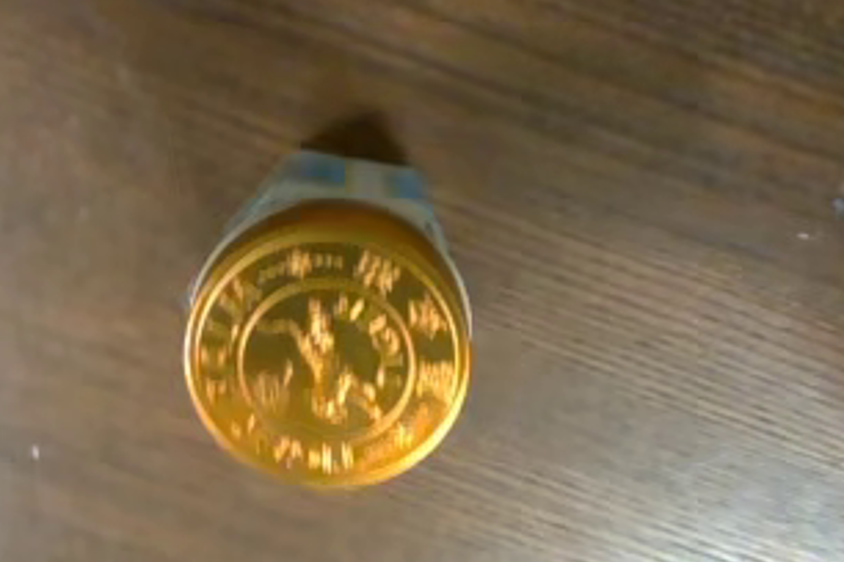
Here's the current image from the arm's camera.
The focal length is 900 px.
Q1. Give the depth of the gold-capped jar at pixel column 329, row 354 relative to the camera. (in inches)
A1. 5 inches.

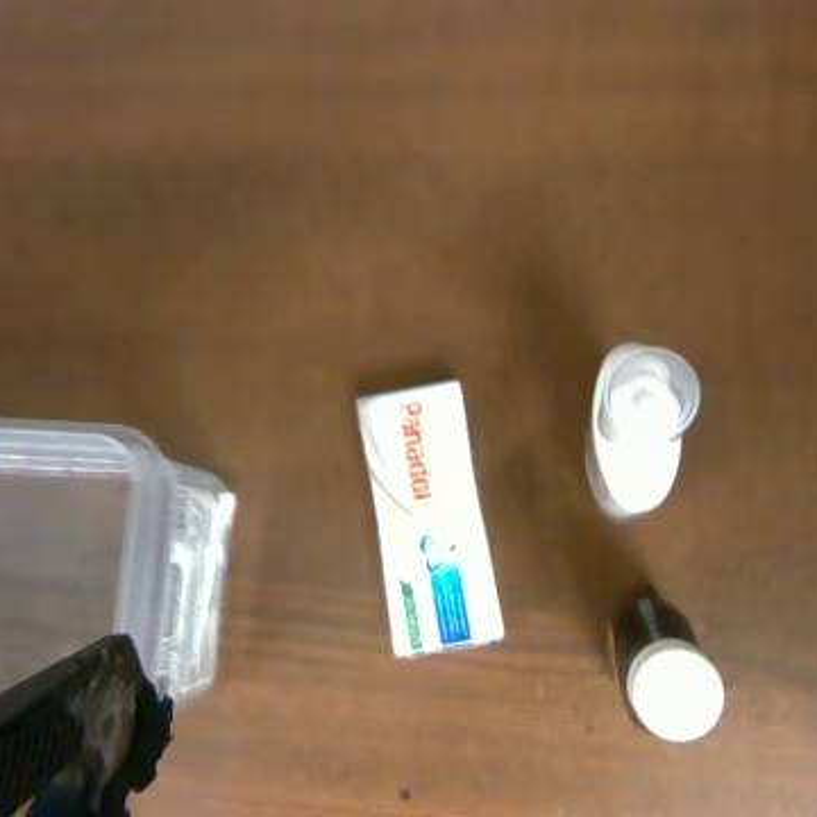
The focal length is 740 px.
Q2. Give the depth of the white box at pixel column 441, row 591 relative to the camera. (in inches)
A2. 13 inches.

